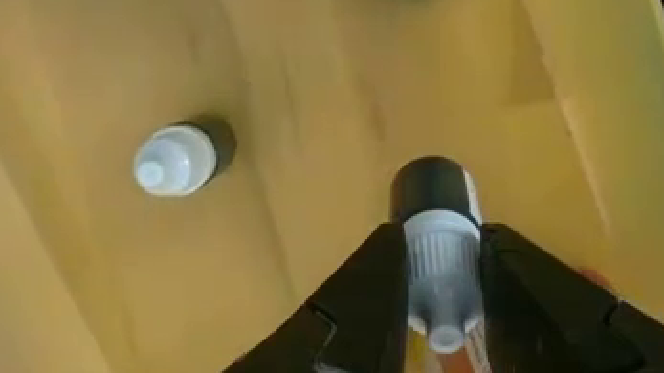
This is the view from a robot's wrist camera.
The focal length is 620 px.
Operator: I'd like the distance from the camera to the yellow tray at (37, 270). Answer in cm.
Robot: 21cm
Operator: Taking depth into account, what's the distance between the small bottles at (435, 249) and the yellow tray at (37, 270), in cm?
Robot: 15cm
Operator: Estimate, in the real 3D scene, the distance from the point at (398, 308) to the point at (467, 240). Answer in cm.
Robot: 3cm
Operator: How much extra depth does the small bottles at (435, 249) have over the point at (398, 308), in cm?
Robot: 3cm
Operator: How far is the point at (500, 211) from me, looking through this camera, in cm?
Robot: 20cm
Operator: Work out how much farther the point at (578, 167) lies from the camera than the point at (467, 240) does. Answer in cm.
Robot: 9cm
